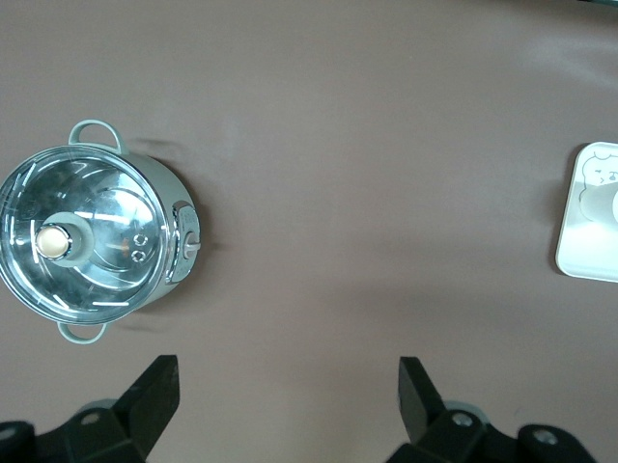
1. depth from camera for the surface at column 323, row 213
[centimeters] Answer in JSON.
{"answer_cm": 62.2}
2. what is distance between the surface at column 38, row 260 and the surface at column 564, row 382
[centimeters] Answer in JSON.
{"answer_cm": 85.8}
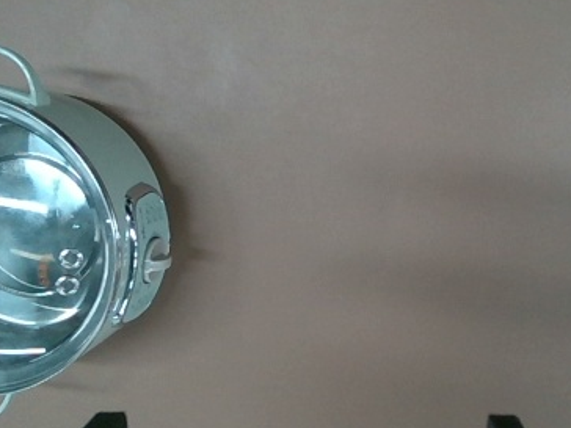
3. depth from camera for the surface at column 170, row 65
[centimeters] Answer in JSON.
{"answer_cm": 59.4}
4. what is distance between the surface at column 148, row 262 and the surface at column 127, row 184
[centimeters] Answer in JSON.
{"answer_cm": 6.7}
